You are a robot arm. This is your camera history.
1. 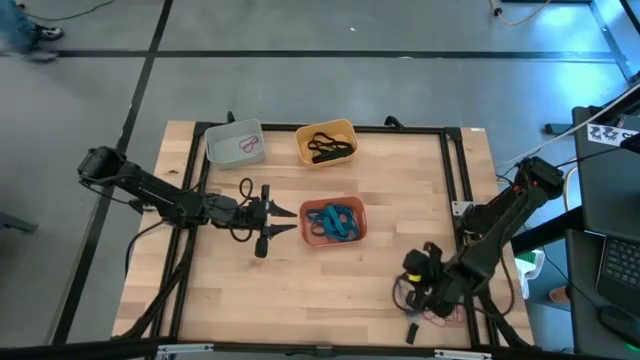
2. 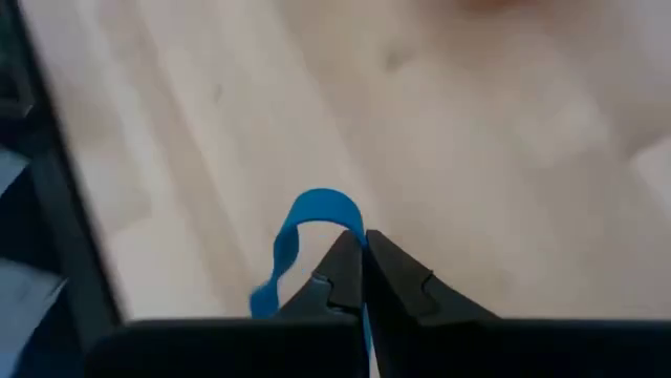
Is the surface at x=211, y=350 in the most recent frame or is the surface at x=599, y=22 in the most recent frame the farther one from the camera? the surface at x=599, y=22 in the most recent frame
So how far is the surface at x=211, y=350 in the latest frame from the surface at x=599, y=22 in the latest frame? 26.5 centimeters
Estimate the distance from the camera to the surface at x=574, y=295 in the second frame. 18.9 centimeters
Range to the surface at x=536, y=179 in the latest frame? 19.9 centimeters
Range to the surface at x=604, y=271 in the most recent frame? 18.7 centimeters
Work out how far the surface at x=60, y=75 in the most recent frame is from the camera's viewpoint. 27.9 centimeters
